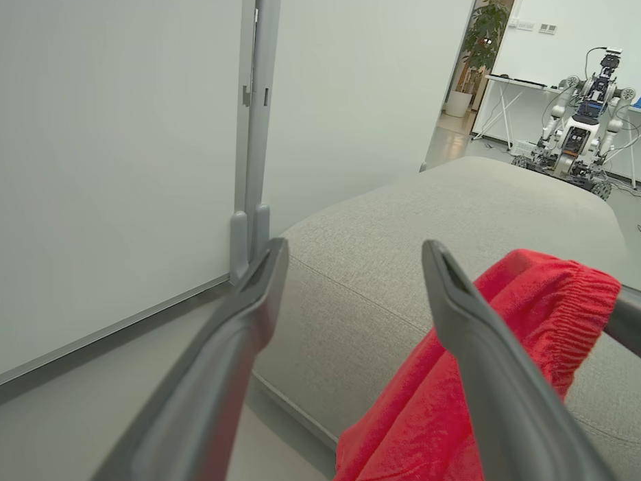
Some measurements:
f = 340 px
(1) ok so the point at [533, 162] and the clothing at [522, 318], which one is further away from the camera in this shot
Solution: The point at [533, 162]
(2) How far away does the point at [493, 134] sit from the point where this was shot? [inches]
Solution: 145.7 inches
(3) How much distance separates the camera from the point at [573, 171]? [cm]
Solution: 218.2 centimetres
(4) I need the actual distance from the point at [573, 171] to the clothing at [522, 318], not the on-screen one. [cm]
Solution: 269.6 centimetres
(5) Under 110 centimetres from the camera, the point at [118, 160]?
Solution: Yes
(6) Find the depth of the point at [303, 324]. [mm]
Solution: 438 millimetres
